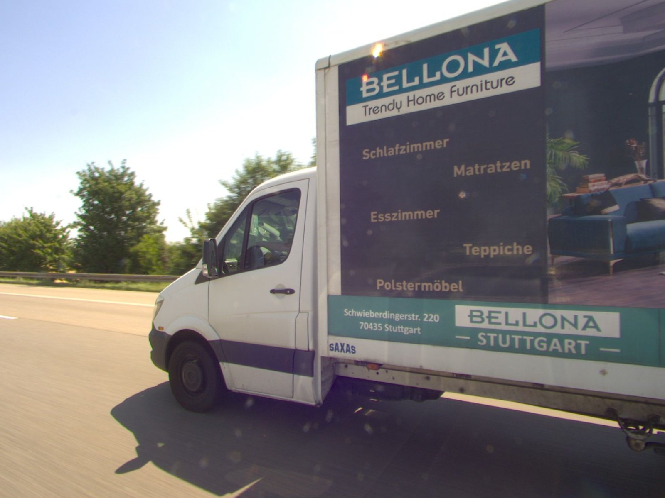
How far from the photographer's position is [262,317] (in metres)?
3.58

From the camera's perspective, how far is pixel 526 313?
8.01 ft

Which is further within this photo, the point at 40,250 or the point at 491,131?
the point at 40,250

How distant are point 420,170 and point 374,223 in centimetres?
52

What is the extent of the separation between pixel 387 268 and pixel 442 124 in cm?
103

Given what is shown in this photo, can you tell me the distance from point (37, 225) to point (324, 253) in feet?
124

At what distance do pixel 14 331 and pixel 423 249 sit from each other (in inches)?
370

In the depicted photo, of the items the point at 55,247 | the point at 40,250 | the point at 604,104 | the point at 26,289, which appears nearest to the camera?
the point at 604,104

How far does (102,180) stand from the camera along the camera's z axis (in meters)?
26.6

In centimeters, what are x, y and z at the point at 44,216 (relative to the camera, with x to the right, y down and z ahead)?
(-2448, -269, 3345)

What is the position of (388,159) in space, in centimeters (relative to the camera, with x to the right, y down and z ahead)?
(42, -66, 317)

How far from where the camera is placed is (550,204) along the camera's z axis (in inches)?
95.9

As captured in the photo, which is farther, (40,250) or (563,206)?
(40,250)

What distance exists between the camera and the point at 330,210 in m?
3.47

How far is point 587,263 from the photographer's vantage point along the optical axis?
2350mm

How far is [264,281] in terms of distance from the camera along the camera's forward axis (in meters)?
3.62

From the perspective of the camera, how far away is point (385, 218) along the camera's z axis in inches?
117

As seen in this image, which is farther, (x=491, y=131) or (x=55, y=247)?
(x=55, y=247)

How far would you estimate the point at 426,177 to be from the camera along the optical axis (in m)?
2.77

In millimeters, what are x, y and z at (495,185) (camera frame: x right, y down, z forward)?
(990, -372, 2558)

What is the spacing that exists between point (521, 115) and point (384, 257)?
48.9 inches

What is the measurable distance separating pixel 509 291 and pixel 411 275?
0.71 metres

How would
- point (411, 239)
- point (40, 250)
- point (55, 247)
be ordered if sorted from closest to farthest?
point (411, 239), point (40, 250), point (55, 247)
